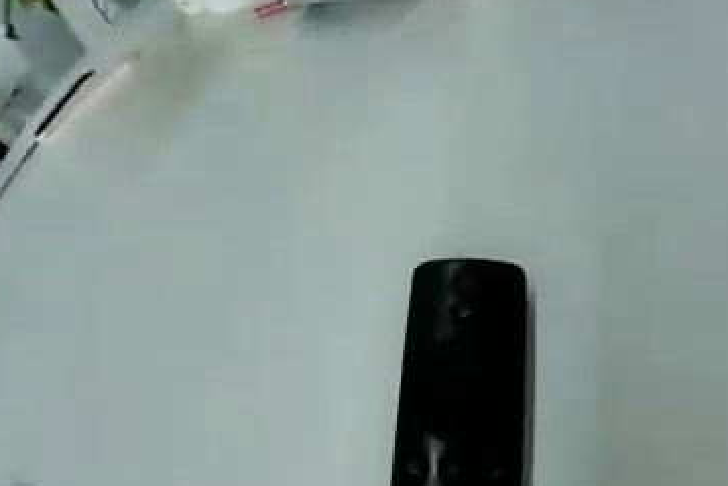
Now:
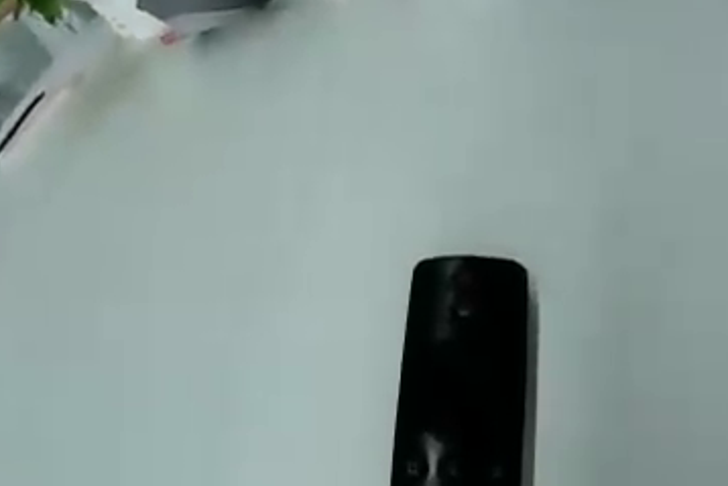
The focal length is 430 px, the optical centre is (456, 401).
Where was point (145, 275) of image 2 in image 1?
[336, 266]
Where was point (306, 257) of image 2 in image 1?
[580, 270]
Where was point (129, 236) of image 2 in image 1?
[291, 217]
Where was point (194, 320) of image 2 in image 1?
hidden
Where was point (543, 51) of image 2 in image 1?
[720, 89]
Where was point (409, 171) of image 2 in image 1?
[659, 196]
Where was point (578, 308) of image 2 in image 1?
out of view
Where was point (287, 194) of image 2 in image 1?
[532, 195]
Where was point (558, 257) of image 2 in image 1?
out of view
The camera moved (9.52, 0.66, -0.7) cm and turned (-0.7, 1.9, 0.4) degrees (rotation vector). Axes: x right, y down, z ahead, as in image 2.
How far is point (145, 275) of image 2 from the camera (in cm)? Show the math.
Match in image 1: (336, 266)
Lens distortion: too large to triangulate
Depth ≈ 15.6 cm
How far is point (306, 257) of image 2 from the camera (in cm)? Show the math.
Match in image 1: (580, 270)
Lens distortion: too large to triangulate
Depth ≈ 14.9 cm
